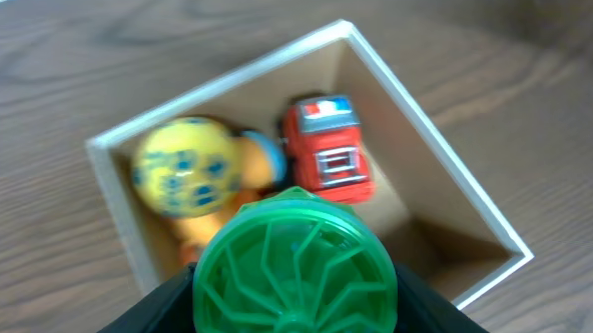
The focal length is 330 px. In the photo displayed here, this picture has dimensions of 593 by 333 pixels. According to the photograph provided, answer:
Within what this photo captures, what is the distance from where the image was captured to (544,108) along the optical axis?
322 mm

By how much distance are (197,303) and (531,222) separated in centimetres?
30.9

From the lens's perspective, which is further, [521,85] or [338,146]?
[521,85]

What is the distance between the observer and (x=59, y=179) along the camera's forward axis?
0.288 metres

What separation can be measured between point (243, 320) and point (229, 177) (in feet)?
0.421

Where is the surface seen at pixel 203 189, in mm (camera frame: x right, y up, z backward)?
(-53, -13, -185)

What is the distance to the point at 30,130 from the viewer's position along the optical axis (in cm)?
30.2

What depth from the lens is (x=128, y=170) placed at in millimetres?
204

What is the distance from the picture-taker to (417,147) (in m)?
0.217

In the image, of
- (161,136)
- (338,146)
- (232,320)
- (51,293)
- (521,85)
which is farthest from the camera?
(521,85)

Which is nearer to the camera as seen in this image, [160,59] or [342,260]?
[342,260]

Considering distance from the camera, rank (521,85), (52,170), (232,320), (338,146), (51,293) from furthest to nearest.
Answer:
(521,85)
(52,170)
(51,293)
(338,146)
(232,320)

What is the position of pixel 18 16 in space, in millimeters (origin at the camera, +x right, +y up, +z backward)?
(-303, 164, -344)

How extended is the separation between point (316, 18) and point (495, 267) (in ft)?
0.948

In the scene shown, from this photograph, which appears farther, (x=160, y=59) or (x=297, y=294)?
(x=160, y=59)

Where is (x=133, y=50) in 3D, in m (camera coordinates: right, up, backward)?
(-0.170, 0.121, -0.334)

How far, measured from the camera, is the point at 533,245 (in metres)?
0.278

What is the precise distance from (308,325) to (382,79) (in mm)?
177

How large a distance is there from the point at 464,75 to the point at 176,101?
282mm

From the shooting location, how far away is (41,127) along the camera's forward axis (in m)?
0.303

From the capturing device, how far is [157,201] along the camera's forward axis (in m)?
0.185

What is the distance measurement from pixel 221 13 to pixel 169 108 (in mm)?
197

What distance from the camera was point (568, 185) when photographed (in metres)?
0.296
